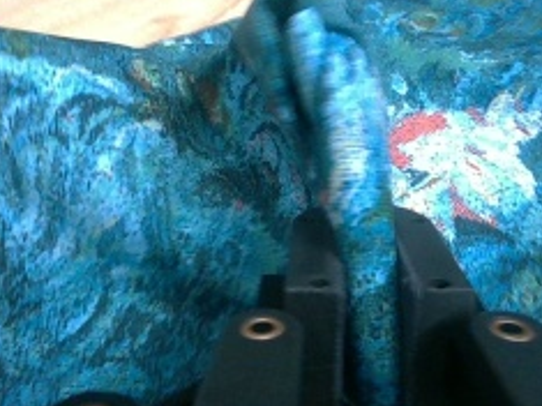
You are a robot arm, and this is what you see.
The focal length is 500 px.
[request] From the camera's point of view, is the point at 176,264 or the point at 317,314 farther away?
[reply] point at 176,264
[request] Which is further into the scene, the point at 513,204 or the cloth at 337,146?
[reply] point at 513,204
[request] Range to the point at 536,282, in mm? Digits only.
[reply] 109
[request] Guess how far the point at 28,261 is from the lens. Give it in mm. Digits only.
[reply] 91
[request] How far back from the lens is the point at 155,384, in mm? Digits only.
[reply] 85
